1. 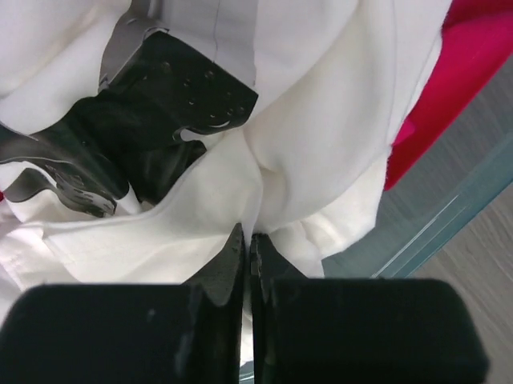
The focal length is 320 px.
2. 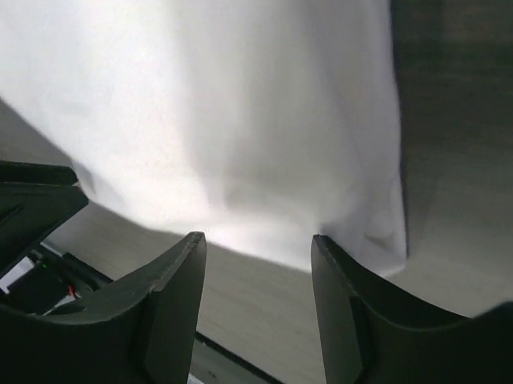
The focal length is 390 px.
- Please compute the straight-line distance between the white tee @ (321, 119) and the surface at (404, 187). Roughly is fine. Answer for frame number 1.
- Somewhere around 144 millimeters.
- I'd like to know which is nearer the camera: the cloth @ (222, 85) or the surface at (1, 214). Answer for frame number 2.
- Looks like the cloth @ (222, 85).
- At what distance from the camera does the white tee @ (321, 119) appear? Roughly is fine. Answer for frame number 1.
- 113 millimeters.
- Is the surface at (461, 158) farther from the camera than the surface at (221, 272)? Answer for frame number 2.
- No.
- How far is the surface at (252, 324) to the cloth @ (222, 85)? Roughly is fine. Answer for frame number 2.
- Approximately 212 millimeters.
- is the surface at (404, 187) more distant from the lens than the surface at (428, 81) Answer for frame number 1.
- Yes.
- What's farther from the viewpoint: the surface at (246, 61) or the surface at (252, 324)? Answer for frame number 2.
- Looks like the surface at (252, 324).
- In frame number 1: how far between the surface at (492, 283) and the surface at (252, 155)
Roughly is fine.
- I get 268 millimeters.
